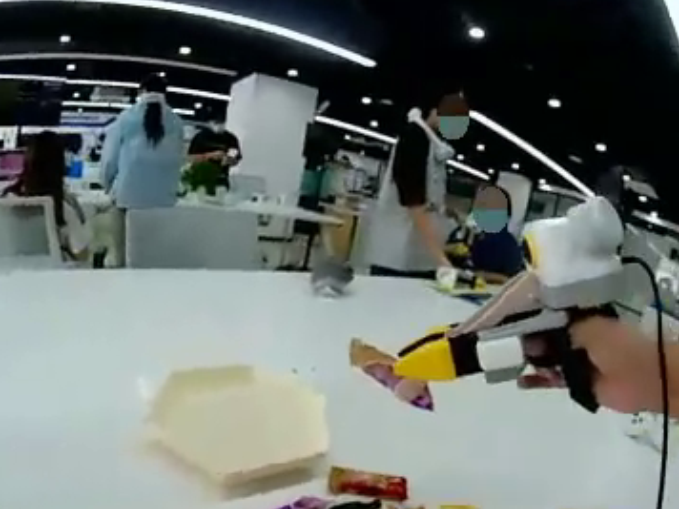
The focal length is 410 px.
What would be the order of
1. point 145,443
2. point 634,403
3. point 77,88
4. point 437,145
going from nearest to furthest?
1. point 634,403
2. point 145,443
3. point 437,145
4. point 77,88

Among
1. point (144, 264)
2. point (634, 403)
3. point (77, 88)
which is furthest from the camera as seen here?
point (77, 88)

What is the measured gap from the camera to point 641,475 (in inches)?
17.67

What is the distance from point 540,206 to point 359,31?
12.487 ft

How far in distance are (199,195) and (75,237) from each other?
5.543 ft

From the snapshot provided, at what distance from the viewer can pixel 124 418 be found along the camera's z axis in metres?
0.388

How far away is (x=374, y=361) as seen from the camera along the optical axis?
0.300 m

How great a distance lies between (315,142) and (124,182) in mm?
2314

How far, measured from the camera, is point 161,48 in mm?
4596

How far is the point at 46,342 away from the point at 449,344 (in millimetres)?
587

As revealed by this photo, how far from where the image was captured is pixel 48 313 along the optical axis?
1.982 feet

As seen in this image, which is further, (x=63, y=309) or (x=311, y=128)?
(x=311, y=128)

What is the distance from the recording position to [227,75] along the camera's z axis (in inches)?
222.15

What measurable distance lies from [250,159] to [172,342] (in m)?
5.183

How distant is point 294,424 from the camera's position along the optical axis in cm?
44.5

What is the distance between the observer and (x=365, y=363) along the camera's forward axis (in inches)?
11.82

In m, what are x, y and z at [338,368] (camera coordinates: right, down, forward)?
(-0.001, 0.185, 0.639)

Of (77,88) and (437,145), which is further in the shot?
(77,88)

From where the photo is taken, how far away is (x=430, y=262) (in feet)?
5.360

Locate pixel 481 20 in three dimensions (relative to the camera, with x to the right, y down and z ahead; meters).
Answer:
(1.337, -2.283, 3.207)

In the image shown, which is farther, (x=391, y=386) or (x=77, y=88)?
(x=77, y=88)

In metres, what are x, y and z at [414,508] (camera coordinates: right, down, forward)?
(0.080, 0.248, 0.340)

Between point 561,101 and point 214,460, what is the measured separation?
5247 millimetres
